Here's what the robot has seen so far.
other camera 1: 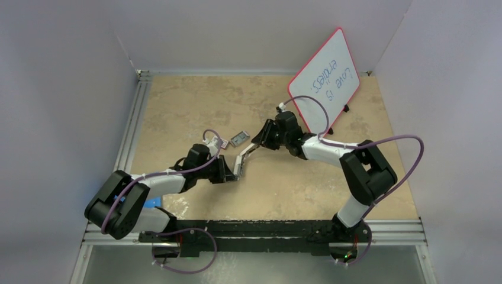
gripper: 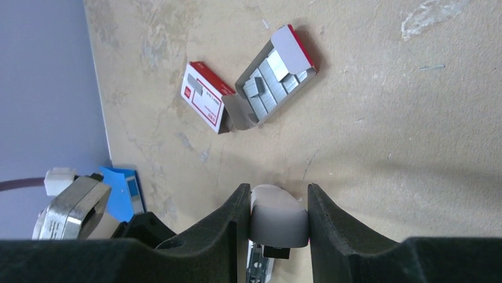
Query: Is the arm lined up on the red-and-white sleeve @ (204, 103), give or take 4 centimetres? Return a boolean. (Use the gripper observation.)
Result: false
